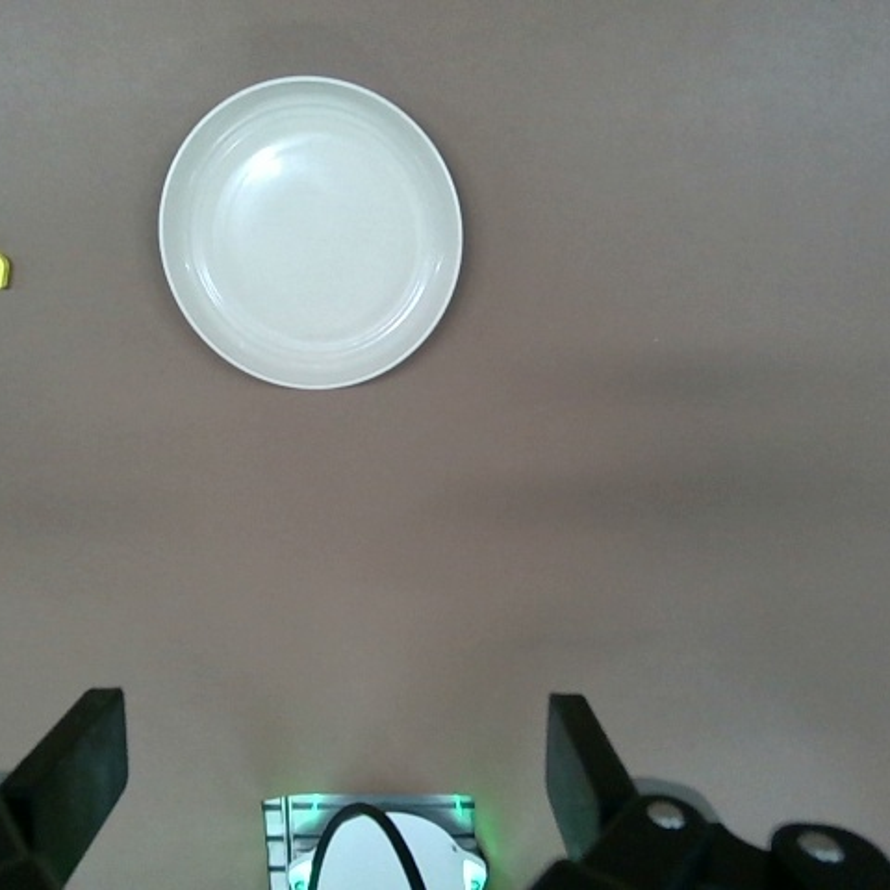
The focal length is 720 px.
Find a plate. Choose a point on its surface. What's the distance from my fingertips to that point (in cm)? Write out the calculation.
Where the fingertips would meet: at (343, 709), depth ~ 16.4 cm
Plate: at (314, 227), depth ~ 48.5 cm
Ahead = object depth - fingertip depth = 48.5 - 16.4 = 32.1 cm
Right of the fingertips ~ -4.1 cm
Down from the fingertips ~ -20.9 cm
Straight-line distance = sqrt(ahead**2 + right**2 + down**2) = sqrt(32.1**2 + (-4.1)**2 + (-20.9)**2) = 38.5 cm
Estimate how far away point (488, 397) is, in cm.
53.3
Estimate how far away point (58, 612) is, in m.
0.59
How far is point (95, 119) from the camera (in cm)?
46.5
